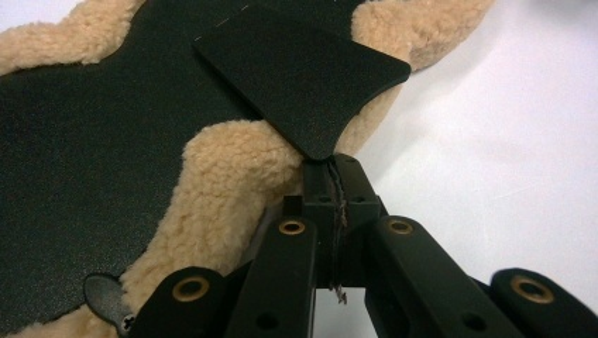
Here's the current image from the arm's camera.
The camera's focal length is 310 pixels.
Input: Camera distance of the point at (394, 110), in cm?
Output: approximately 13.9cm
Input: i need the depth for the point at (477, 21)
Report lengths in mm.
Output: approximately 135mm
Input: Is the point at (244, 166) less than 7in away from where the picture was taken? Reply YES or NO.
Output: YES
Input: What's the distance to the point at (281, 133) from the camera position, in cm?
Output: approximately 9.6cm
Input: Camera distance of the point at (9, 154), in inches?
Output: approximately 3.8in
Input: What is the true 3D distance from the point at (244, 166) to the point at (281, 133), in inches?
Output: approximately 0.6in
